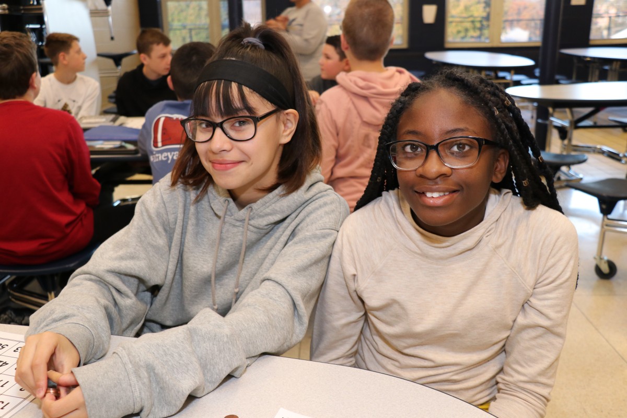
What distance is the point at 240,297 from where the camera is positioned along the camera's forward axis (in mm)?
1182

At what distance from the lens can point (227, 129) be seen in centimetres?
113

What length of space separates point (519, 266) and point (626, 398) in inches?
46.8

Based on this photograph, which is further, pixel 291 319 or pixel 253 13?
pixel 253 13

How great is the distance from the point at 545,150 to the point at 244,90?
4.18m

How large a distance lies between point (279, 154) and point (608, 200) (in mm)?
2014

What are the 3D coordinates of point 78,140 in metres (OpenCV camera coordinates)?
(-0.91, -0.27, 2.15)

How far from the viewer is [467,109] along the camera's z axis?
1029 mm

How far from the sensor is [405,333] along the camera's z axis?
1136 millimetres

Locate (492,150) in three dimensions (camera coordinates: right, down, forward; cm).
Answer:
(34, -11, 106)

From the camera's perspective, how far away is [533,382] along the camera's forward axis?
1067 mm

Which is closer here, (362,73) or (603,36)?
(362,73)

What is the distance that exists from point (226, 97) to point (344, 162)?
1.28 m

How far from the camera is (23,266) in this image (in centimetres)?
207

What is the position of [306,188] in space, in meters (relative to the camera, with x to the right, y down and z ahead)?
(-0.02, -0.04, 1.20)

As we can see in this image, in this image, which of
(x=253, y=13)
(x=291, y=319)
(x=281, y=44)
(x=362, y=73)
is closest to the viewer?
(x=291, y=319)

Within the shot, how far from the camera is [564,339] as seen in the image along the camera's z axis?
42.6 inches

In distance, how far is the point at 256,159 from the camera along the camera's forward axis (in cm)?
115

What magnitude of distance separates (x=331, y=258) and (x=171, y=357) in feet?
1.37

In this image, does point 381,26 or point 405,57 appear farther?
point 405,57

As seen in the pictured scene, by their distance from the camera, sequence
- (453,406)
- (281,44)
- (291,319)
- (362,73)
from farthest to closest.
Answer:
(362,73)
(281,44)
(291,319)
(453,406)

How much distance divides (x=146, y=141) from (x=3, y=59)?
642 millimetres

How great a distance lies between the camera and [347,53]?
2.56 meters
